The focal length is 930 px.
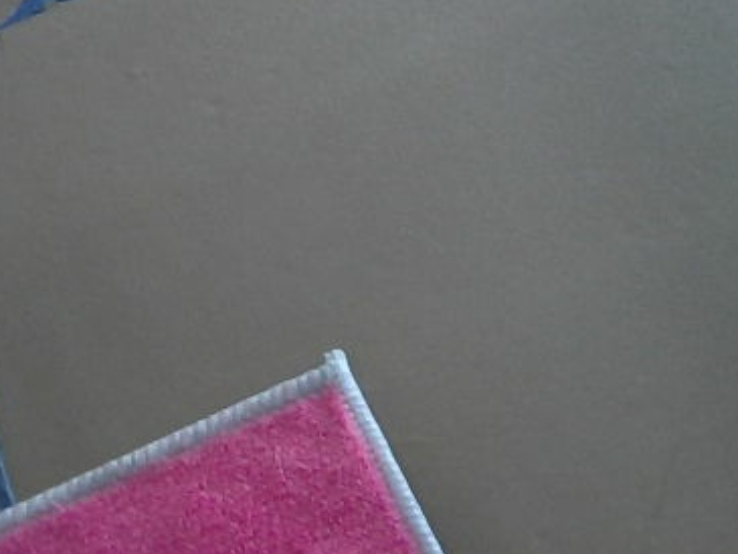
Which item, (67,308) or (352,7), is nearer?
(67,308)

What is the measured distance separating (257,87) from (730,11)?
0.495 ft

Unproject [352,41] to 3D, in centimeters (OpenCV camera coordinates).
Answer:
(-0.5, -7.7, 30.5)

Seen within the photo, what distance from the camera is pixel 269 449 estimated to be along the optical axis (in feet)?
0.879

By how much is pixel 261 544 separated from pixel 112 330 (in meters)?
0.078

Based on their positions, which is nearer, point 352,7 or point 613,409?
point 613,409

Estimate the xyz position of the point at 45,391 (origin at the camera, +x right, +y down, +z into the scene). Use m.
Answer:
(-0.098, 0.035, 0.277)

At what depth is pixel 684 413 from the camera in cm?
27.1

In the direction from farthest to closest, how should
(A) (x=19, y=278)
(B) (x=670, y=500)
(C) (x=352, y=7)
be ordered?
1. (C) (x=352, y=7)
2. (A) (x=19, y=278)
3. (B) (x=670, y=500)

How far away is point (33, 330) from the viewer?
0.282 meters

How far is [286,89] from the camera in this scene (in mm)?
301

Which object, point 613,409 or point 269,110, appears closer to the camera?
point 613,409

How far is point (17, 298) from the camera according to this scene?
28.5cm

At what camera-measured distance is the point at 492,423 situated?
10.70 inches

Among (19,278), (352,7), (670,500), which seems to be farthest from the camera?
(352,7)

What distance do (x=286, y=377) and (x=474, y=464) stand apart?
59 mm

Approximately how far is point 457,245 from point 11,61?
0.163m

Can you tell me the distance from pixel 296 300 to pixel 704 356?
0.117 metres

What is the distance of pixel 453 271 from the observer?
28.4cm

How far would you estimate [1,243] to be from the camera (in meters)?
0.291

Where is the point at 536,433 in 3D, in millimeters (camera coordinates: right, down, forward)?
(47, 44, 271)

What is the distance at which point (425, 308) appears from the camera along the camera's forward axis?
0.281 metres

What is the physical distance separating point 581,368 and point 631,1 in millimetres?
120
